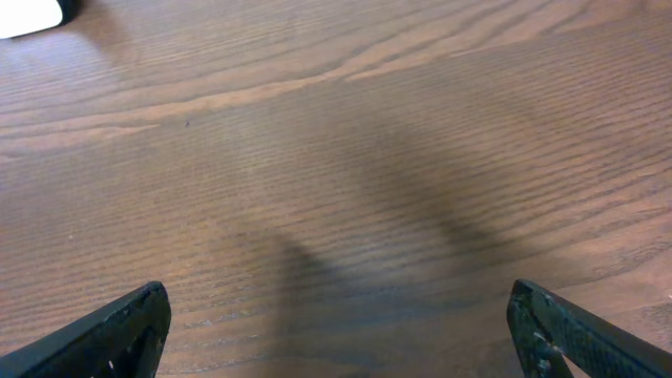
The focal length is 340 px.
Is the surface at (x=582, y=59) nearer the camera than the surface at (x=620, y=185) is? Write 1 for yes and 0 for no. -> 0
i need the depth for the surface at (x=369, y=204)
Give it in mm. -> approximately 188mm
Which is further off, the surface at (x=362, y=224) or the surface at (x=315, y=148)? -> the surface at (x=315, y=148)
how far is it the surface at (x=426, y=214) to the surface at (x=369, y=204)
Give it in mm. -> approximately 31mm
depth from camera for the surface at (x=528, y=224)
Give it in mm. -> approximately 169mm
Is the separation between the surface at (x=426, y=214) and the camera under 100mm? Write 1 for yes and 0 for no. -> 0
